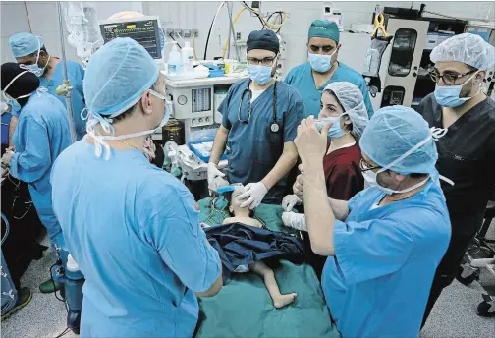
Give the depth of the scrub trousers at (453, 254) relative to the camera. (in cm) 180.9 centimeters
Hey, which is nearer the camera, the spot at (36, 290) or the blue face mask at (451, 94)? the blue face mask at (451, 94)
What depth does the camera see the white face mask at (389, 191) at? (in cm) 128.9 centimeters
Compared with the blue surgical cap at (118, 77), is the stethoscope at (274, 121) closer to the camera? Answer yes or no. no
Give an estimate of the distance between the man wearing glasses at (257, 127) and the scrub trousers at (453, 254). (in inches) 35.9 inches
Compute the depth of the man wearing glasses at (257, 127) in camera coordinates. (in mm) 1950 millimeters
